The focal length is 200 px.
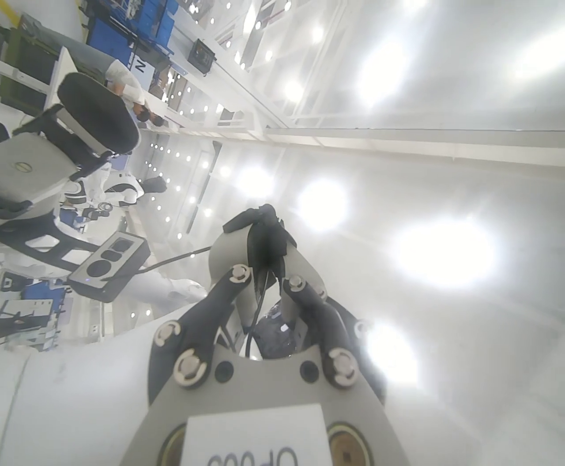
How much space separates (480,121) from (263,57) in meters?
4.774

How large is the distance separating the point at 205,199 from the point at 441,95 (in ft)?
17.074

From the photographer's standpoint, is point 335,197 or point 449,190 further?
point 335,197

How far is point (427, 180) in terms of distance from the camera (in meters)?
2.185

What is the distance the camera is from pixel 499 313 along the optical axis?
1.667 meters

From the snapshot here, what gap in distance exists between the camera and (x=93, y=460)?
238 millimetres

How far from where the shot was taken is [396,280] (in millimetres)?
2212

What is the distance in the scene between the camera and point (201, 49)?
2.941m

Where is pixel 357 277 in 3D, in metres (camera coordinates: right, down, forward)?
(1.101, 0.592, 2.518)

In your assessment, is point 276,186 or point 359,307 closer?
point 359,307

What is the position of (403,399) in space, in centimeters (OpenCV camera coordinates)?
(127.9, 163.5, 191.7)

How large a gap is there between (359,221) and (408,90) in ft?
5.642

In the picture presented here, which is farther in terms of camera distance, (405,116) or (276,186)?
(276,186)

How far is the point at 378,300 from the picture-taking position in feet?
7.575

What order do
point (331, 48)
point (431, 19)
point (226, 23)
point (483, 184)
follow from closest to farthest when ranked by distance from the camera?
point (483, 184) → point (431, 19) → point (331, 48) → point (226, 23)

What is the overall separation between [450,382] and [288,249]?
2.608 metres

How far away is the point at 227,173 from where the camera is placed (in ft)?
16.958

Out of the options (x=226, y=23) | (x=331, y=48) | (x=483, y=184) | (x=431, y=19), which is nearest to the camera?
(x=483, y=184)

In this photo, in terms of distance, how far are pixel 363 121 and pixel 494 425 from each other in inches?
128.58

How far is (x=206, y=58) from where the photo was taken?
2981 millimetres

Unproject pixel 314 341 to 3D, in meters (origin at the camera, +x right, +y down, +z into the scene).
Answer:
(0.017, 0.044, 0.078)

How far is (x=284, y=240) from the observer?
0.428ft

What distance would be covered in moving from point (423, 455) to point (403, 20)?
471.0 cm
